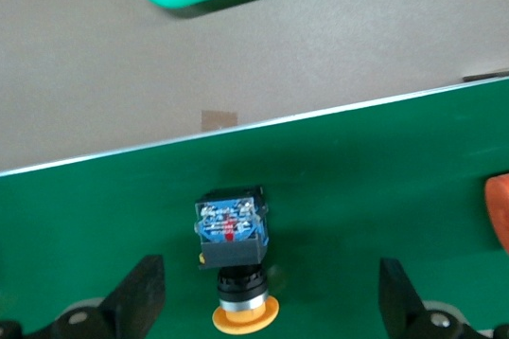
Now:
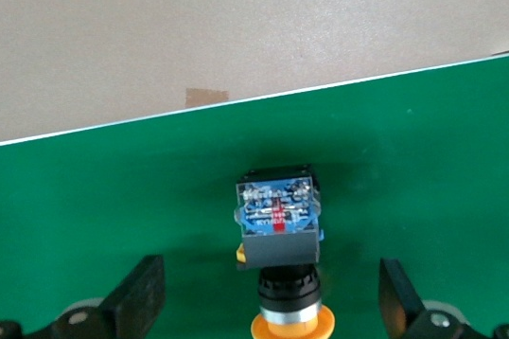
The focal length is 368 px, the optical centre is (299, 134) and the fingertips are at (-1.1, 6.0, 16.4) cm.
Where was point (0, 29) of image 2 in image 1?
[47, 64]
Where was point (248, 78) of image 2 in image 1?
[254, 101]
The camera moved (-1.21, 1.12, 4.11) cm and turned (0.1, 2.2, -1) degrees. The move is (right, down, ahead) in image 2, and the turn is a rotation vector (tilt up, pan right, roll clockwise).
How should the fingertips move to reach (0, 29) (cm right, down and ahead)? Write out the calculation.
In image 1: (47, 64)
Lens distortion: small
Corrected for the turn = (47, 64) rotated by (-0.1, -2.2, 1) degrees = (27, 58)
Disparity in y = 58 - 29 = 29 px
Pixels from centre = 58 - 134 = -76 px
Depth = (focal length * move down - pixels from centre * move ahead) / disparity = (368 * 1.12 - (-76) * 4.11) / 29 = (412.16 - (-312.36)) / 29 = 724.52 / 29 = 25.0 cm
Right of the camera ≈ -20.6 cm
Down from the camera ≈ -7.2 cm
Offset = (right, down, depth) - fingertips = (-20.6, -7.2, 25.0) - (-1.1, 6.0, 16.4) = (-19.5, -13.2, 8.6) cm
Would closing now pinch that exact spot? no
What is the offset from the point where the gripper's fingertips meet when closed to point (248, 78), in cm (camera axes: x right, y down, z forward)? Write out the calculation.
In image 1: (254, 101)
Lens distortion: small
Corrected for the turn = (254, 101) rotated by (-0.1, -2.2, 1) degrees = (240, 101)
Disparity in y = 101 - 78 = 23 px
Pixels from centre = 101 - 134 = -33 px
Depth = (focal length * move down - pixels from centre * move ahead) / disparity = (368 * 1.12 - (-33) * 4.11) / 23 = (412.16 - (-135.63)) / 23 = 547.79 / 23 = 23.8 cm
Right of the camera = (x - centre x) * depth / focal length = (248 - 299) * 23.8 / 368 = -3.3 cm
Down from the camera = (y - centre y) * depth / focal length = (78 - 134) * 23.8 / 368 = -3.6 cm
Offset = (right, down, depth) - fingertips = (-3.3, -3.6, 23.8) - (-1.1, 6.0, 16.4) = (-2.2, -9.6, 7.4) cm
Would closing now pinch that exact spot? no
